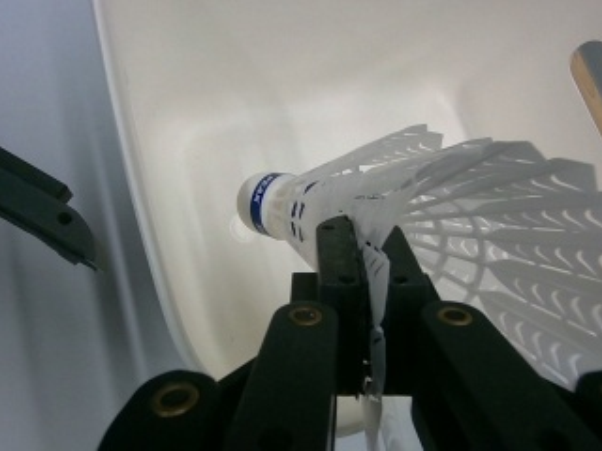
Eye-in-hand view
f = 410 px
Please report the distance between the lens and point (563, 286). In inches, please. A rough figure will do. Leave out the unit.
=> 5
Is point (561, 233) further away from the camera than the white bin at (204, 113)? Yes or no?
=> No
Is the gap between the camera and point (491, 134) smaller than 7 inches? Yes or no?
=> No
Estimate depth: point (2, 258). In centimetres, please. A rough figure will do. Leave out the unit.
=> 21
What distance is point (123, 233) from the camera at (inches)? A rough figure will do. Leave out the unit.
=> 9
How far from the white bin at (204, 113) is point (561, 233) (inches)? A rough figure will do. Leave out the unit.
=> 8
